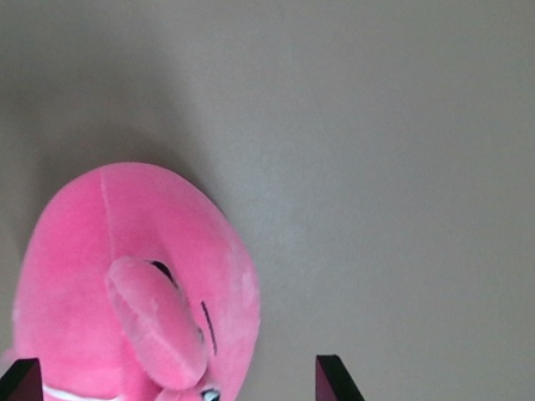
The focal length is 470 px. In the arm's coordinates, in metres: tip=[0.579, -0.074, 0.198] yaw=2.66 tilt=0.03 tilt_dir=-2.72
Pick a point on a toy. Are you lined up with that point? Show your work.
Toy: pixel (129, 302)
Where the gripper would land: (182, 323)
Gap right in the image ~ -0.023 m
Gap up in the image ~ 0.009 m
Image right, in the arm's axes = (cos(yaw), sin(yaw)) = (cos(2.66), sin(2.66)) = (-0.886, 0.463)
Image up, in the arm's axes = (-sin(yaw), cos(yaw)) = (-0.463, -0.886)
Move = gap right * image right + gap up * image up = -0.023 * (-0.886, 0.463) + 0.009 * (-0.463, -0.886) = (0.016, -0.019) m
New position = tip + move = (0.579, -0.074) + (0.016, -0.019) = (0.595, -0.093) m
Distance to move = sqrt(0.016**2 + (-0.019)**2) = 0.025 m
Lined up (within 0.02 m)? 0.025 >= 0.02, so no
